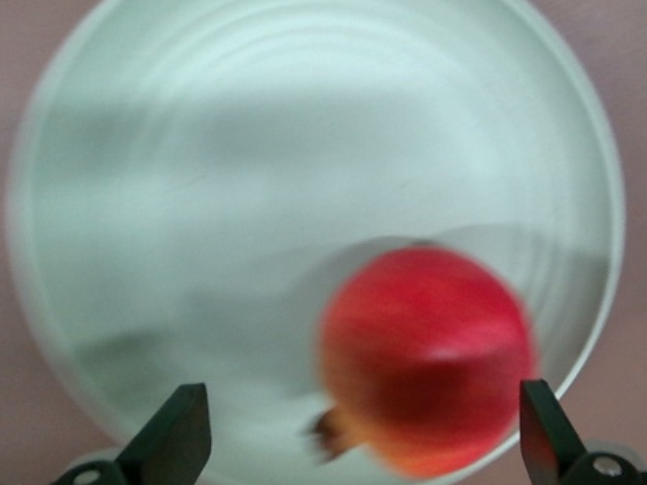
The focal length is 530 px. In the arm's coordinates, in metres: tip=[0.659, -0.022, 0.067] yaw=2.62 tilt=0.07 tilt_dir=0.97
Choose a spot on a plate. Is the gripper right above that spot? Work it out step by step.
Plate: at (304, 98)
Where the gripper would land: (364, 391)
Gap right in the image ≈ -0.026 m
Gap up in the image ≈ 0.089 m
Image right, in the arm's axes = (cos(yaw), sin(yaw)) = (cos(2.62), sin(2.62)) = (-0.867, 0.498)
Image up, in the arm's axes = (-sin(yaw), cos(yaw)) = (-0.498, -0.867)
Move = gap right · image right + gap up · image up = -0.026 · (-0.867, 0.498) + 0.089 · (-0.498, -0.867) = (-0.022, -0.090) m
Target = tip + move = (0.659, -0.022) + (-0.022, -0.090) = (0.637, -0.112) m
Length of the move = √((-0.022)² + (-0.090)²) = 0.093 m
Lined up (within 0.02 m)? 0.093 ≥ 0.02, so no
